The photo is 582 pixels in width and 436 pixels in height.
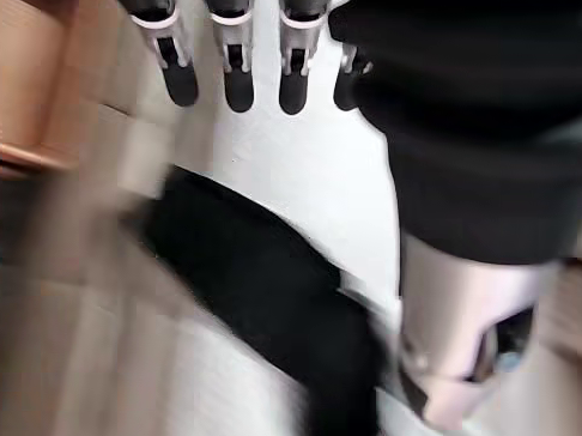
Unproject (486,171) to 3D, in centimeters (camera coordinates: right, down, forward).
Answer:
(3.6, -0.8, 6.9)

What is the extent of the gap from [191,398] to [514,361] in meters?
0.37

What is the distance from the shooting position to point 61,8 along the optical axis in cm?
54.0

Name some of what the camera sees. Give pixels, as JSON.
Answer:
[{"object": "black garment", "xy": [260, 308]}]

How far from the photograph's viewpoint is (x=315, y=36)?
0.416 ft

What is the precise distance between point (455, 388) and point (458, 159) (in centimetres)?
8.1

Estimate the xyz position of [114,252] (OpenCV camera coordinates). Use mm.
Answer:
(-229, 44, 477)

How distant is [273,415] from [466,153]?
1.470ft

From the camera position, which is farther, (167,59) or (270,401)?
(270,401)

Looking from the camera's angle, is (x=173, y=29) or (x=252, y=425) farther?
(x=252, y=425)

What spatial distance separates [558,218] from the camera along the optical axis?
73mm

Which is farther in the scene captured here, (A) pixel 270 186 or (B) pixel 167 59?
(A) pixel 270 186

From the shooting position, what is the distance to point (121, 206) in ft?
1.60

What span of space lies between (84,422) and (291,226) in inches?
13.46

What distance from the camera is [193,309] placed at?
425 millimetres

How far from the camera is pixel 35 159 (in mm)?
468

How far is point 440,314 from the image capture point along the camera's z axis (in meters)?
0.10

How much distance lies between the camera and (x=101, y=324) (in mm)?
462
